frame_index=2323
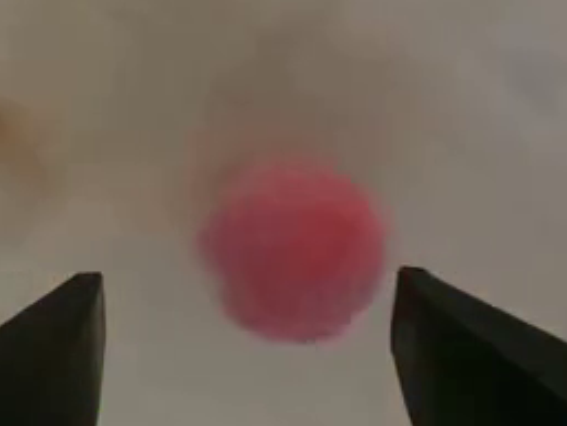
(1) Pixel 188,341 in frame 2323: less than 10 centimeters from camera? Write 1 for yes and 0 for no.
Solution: 0
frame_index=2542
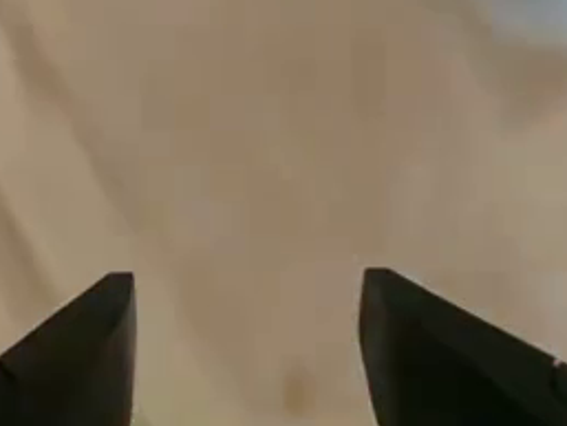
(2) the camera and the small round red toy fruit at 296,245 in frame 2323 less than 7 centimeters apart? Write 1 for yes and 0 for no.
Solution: 0
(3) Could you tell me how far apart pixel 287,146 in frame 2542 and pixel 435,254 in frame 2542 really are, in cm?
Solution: 7
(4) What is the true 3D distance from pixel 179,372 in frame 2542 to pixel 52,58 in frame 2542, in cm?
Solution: 14
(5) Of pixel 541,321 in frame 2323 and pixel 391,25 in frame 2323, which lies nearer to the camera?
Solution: pixel 391,25 in frame 2323
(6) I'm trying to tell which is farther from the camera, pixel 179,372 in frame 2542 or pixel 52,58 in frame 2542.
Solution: pixel 179,372 in frame 2542
